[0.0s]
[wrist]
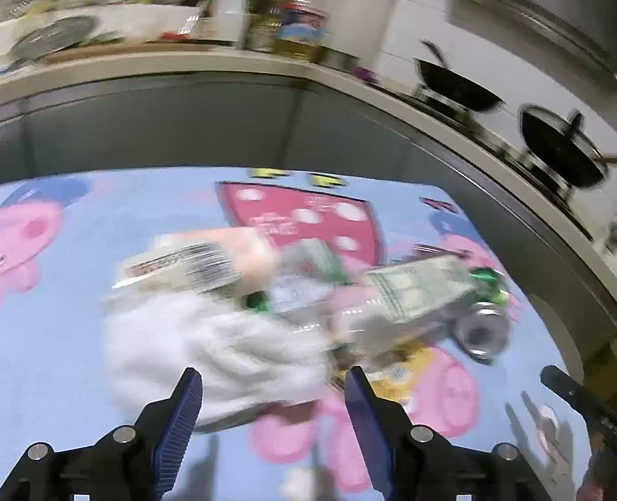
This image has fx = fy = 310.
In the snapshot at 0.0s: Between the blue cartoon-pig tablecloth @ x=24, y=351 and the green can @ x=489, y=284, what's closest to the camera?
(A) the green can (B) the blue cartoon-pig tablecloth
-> (B)
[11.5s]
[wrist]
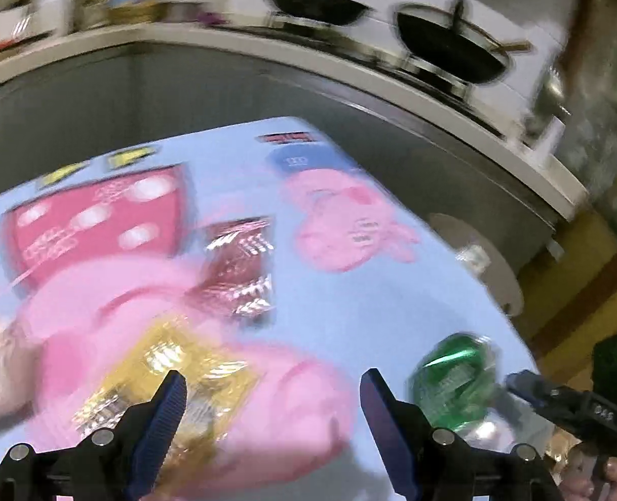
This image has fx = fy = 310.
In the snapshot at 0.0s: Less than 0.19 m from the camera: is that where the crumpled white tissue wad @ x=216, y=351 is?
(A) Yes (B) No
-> (A)
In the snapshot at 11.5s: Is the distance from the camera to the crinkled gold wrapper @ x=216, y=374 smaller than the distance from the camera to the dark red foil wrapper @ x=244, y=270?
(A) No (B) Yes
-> (B)
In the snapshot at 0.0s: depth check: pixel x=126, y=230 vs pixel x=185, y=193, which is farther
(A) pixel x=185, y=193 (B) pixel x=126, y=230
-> (A)
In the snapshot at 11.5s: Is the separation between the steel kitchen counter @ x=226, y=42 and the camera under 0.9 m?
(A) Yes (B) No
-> (A)
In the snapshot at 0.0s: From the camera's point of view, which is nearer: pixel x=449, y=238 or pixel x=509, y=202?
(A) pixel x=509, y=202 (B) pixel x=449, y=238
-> (B)
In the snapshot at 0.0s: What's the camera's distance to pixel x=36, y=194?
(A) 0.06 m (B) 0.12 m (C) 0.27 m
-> (C)
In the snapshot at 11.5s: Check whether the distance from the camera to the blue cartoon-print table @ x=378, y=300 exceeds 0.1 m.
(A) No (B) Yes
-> (B)
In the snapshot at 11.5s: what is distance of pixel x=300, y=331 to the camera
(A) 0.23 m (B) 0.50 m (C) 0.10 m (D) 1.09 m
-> (A)
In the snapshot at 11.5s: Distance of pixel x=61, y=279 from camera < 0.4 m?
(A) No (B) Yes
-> (B)
